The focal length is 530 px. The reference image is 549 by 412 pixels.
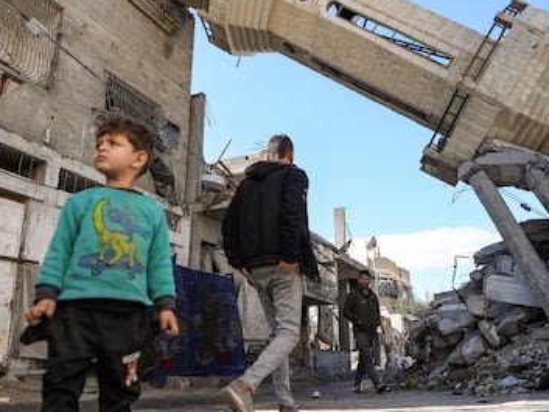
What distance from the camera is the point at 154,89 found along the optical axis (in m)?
14.0

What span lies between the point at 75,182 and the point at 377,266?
119 feet

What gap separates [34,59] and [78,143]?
5.70ft

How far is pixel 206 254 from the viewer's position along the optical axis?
14051mm

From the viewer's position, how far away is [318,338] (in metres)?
20.2

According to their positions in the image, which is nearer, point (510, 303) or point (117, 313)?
point (117, 313)

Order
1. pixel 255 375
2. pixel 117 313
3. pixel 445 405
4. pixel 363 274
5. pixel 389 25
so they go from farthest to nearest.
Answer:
pixel 389 25
pixel 363 274
pixel 445 405
pixel 255 375
pixel 117 313

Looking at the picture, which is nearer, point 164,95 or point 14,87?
point 14,87

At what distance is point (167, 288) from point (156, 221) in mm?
272

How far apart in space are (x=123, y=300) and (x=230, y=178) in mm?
13746

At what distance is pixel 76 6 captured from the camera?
1191cm

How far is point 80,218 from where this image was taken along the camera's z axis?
2.02m

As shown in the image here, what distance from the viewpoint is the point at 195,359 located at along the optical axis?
32.7 feet

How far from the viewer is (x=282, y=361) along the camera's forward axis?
351 cm

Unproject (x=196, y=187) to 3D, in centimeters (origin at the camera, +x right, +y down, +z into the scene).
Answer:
(-198, -50, 1434)

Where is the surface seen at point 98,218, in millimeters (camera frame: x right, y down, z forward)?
(-616, 42, 2006)

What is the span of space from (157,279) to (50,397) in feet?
1.65

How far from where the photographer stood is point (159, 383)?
9.09m

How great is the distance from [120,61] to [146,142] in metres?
11.6

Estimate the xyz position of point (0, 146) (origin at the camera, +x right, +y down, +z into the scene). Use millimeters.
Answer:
(-4453, -987, 9482)

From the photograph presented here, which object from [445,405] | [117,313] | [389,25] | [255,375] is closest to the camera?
[117,313]

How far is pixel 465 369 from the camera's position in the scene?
909cm
